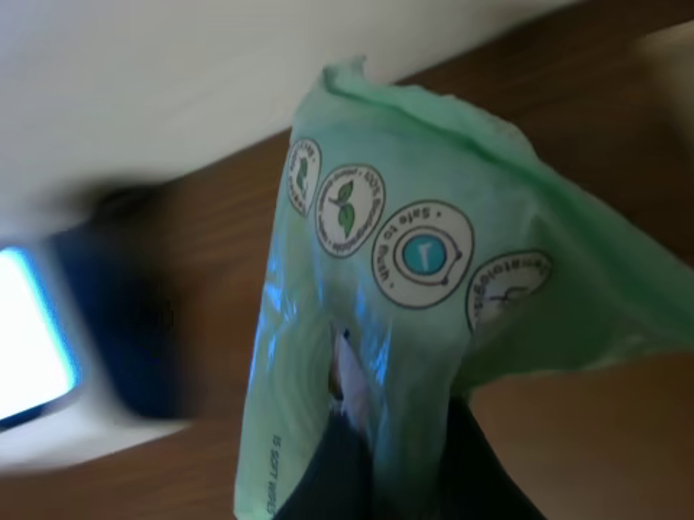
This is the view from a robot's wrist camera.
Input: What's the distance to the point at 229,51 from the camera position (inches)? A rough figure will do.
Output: 9 in
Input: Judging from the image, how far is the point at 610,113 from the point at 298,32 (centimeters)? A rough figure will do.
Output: 15 cm
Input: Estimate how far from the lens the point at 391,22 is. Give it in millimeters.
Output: 222 mm
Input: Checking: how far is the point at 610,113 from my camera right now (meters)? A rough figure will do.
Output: 0.21 m
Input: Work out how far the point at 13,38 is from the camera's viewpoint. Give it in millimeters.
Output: 194 mm
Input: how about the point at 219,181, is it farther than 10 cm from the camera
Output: Yes
